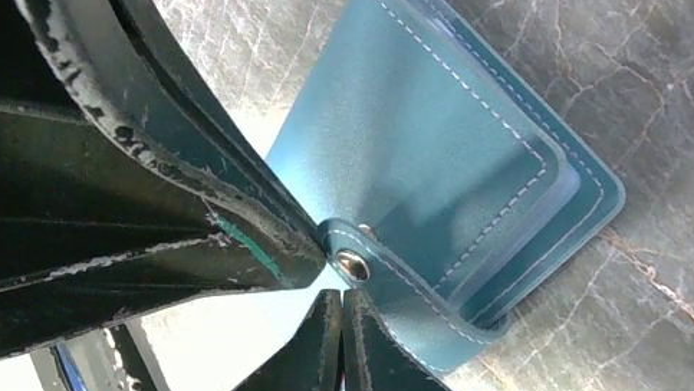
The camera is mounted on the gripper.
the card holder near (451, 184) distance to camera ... 13.0 cm.
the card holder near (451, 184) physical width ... 7.2 cm.
